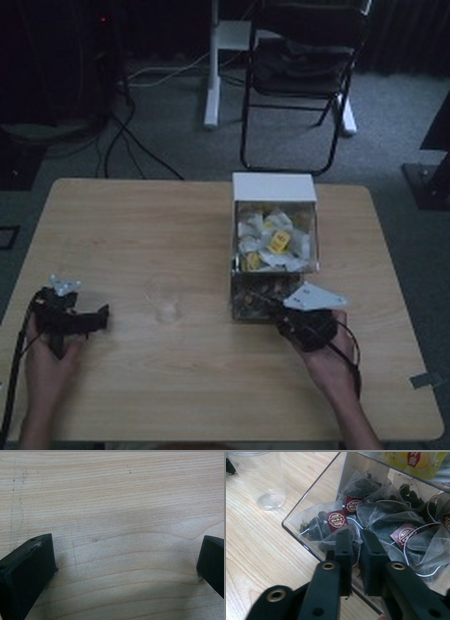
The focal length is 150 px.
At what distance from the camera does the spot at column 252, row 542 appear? 21.0 cm
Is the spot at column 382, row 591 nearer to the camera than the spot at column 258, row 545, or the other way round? the spot at column 382, row 591
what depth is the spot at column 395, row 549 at 12.2 cm
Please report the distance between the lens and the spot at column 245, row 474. 19.5 cm
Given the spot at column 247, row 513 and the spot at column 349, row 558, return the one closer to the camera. the spot at column 349, row 558
